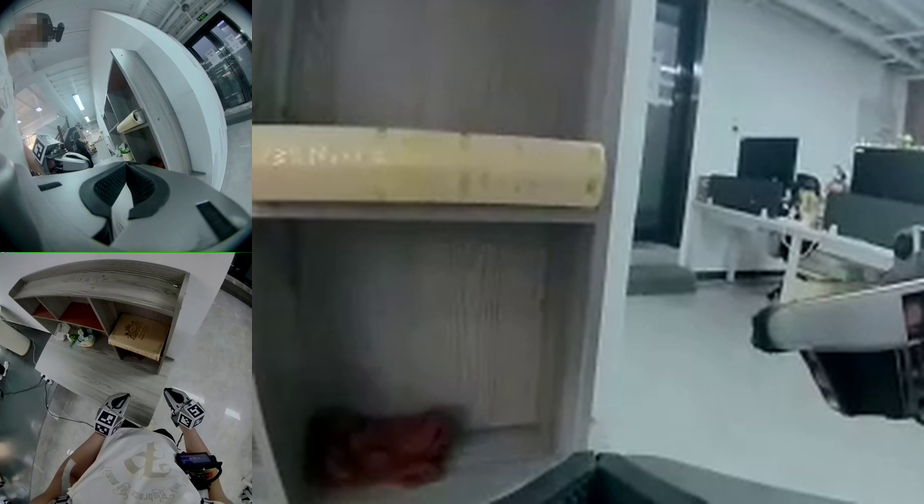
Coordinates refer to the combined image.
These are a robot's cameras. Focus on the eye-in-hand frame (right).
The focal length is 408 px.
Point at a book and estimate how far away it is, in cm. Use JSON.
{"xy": [412, 171], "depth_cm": 22.0}
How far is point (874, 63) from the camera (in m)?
4.236
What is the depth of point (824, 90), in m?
4.031
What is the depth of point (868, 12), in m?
3.418
